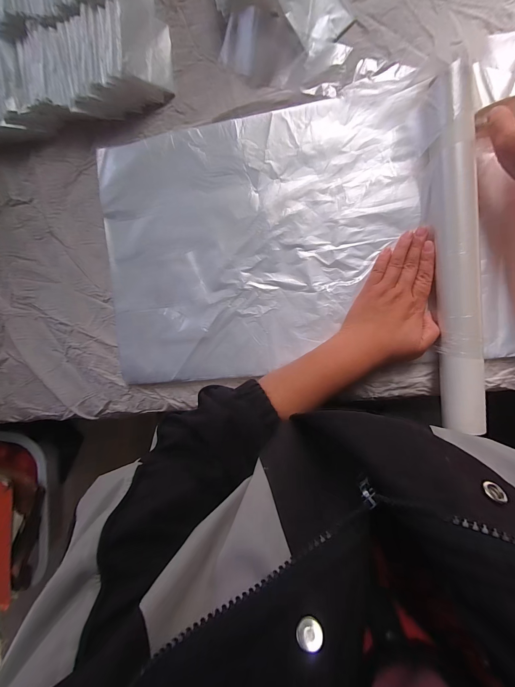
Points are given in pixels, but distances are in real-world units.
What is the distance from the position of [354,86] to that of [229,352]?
0.338 meters

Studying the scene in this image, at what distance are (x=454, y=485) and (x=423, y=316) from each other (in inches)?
8.50

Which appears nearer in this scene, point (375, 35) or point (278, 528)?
point (278, 528)

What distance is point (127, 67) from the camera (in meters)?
0.339

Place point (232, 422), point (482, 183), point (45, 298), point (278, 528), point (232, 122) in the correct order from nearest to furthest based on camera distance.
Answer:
point (278, 528), point (232, 422), point (482, 183), point (232, 122), point (45, 298)

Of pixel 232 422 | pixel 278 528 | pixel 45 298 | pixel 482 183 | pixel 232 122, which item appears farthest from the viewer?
pixel 45 298

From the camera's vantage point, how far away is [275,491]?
19.8 centimetres

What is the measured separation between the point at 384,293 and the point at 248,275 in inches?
6.25

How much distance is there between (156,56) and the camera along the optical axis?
358 mm

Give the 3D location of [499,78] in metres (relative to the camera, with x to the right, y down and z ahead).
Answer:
(0.240, -0.263, 0.289)

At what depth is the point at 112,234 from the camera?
380mm

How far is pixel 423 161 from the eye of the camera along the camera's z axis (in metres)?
0.314

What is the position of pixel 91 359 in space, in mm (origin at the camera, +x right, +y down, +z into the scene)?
(-228, 22, 401)

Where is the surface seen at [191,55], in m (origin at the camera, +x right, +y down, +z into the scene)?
(-0.083, -0.364, 0.368)

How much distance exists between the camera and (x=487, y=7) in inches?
12.28

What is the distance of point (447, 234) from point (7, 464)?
814 mm

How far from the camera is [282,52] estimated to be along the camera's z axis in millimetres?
341

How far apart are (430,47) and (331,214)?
0.202 meters

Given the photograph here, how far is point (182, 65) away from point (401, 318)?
1.362 feet

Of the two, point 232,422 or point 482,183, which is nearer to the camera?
point 232,422

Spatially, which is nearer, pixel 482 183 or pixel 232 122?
pixel 482 183

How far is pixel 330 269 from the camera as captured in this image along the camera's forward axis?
0.346m

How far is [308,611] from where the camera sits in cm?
12.4
